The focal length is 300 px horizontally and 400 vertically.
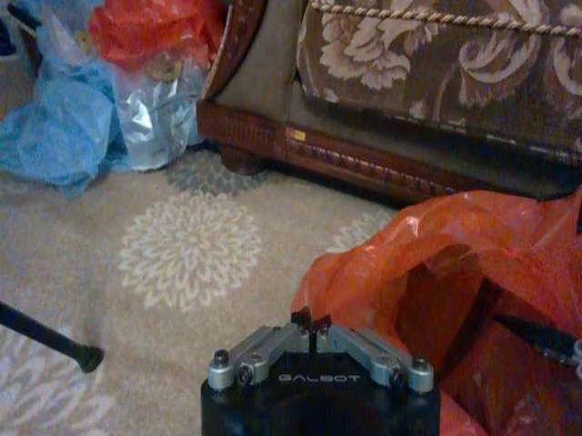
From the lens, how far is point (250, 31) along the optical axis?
0.733 m

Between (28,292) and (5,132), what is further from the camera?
(5,132)

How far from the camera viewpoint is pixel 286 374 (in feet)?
0.430

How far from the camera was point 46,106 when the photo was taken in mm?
784

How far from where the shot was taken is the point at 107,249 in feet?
2.193

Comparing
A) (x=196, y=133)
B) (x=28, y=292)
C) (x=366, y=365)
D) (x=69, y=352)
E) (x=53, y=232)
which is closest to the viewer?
(x=366, y=365)

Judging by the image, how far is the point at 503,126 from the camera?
612mm

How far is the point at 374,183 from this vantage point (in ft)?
2.687

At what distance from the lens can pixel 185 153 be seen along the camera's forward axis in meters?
0.978

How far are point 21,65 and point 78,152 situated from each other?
75.0cm

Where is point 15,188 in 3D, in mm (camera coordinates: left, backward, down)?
(722, -752, -65)

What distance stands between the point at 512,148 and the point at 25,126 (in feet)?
3.914

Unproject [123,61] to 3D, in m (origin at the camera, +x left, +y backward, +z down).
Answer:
(0.484, -0.819, -0.338)

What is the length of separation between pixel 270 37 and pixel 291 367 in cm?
71.4

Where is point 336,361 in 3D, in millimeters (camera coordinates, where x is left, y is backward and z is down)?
(-19, -140, 50)

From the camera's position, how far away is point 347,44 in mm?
628

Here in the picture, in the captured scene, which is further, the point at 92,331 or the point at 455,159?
the point at 455,159

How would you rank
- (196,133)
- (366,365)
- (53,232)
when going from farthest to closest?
1. (196,133)
2. (53,232)
3. (366,365)

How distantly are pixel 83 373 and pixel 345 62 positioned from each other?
661 millimetres

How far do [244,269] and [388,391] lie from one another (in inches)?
23.35

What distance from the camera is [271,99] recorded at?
79.8cm

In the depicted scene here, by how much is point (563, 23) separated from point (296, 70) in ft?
1.772

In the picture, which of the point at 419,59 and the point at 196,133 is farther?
the point at 196,133
